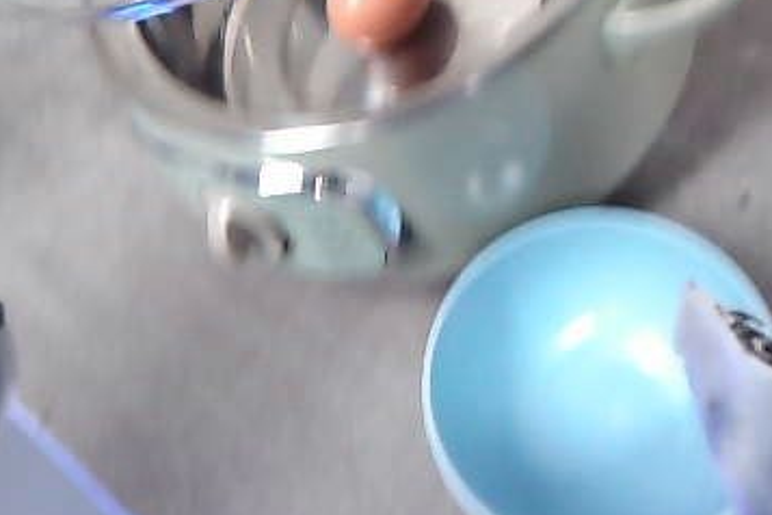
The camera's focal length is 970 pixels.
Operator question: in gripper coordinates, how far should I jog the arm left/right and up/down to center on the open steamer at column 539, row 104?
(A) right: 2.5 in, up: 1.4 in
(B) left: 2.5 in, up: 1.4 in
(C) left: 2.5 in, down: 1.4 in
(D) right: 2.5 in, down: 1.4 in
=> D
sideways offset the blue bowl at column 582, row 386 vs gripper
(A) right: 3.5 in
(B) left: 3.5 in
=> A
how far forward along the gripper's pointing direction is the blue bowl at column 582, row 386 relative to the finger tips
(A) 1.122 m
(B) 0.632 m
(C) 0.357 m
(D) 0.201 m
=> D
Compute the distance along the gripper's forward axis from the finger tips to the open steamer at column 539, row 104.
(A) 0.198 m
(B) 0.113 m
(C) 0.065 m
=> A
